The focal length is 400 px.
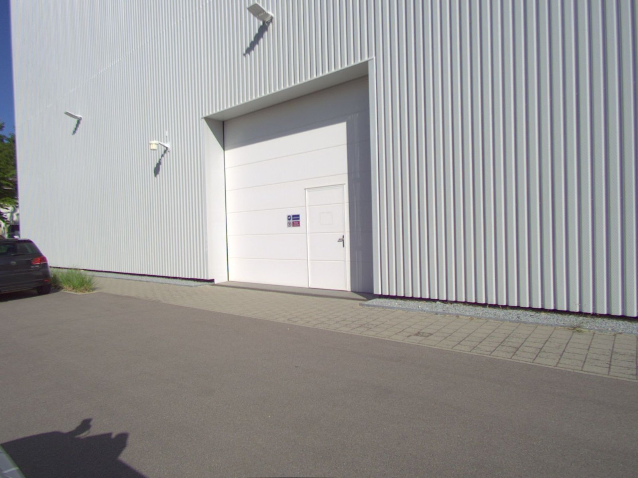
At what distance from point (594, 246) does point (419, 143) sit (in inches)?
114

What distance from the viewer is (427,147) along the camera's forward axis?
6.76m

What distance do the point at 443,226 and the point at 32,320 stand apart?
741 cm

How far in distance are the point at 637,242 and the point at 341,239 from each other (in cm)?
485

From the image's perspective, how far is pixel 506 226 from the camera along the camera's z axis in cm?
608

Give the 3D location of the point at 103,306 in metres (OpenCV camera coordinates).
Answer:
(-4.45, 1.35, 7.95)

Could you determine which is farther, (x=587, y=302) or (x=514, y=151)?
(x=514, y=151)

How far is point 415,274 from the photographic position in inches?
275

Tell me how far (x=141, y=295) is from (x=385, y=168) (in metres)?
6.30

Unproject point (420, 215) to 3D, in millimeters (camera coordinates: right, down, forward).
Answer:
(1703, -389, 6876)

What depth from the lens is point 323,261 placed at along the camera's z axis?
351 inches

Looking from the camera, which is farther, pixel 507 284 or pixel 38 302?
pixel 38 302

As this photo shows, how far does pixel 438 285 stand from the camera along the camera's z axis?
6.72 metres

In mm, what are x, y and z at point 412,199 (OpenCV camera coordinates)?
(1596, -668, 6966)

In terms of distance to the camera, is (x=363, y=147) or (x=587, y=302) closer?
(x=587, y=302)

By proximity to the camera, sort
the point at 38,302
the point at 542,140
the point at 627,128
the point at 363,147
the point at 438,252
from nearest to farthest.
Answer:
1. the point at 627,128
2. the point at 542,140
3. the point at 438,252
4. the point at 363,147
5. the point at 38,302

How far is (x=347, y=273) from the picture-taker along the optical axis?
858 cm

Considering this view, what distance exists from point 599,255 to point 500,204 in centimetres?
137

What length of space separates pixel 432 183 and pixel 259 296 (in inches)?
165

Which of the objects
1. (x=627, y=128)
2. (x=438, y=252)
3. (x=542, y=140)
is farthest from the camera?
(x=438, y=252)

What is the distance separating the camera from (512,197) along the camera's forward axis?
6012 mm

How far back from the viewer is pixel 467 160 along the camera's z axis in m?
6.36

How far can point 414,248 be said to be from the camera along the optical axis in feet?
22.8
